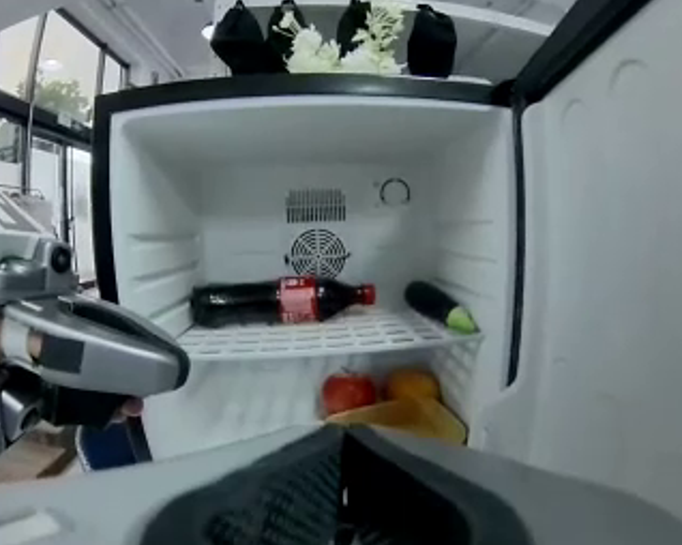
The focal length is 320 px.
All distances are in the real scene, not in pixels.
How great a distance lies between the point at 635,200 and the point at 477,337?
0.248m

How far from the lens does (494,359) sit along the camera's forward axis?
32.3 cm

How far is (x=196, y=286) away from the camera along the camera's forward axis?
40.8 centimetres

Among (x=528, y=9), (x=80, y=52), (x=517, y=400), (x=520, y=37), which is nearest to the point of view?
(x=517, y=400)

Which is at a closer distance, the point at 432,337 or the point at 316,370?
the point at 432,337

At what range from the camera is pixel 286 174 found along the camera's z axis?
1.542ft

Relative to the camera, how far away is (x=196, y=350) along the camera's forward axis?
329mm

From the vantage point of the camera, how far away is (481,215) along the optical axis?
0.334 metres

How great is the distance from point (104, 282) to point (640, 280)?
1.287 ft

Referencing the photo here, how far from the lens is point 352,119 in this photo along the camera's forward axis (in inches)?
11.81

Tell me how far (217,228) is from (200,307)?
13.4 cm

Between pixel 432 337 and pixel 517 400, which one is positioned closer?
pixel 517 400

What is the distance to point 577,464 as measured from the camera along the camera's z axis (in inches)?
6.60

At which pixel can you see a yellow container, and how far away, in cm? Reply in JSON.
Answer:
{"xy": [430, 417], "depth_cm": 43.5}

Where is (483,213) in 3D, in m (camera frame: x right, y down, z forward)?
(0.154, -0.063, 0.329)

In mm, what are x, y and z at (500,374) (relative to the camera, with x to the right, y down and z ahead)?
(167, 108, 311)

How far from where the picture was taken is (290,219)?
48.0 centimetres

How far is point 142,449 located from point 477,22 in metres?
1.448

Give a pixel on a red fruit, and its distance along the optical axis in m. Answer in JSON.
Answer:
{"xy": [350, 395], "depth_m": 0.451}
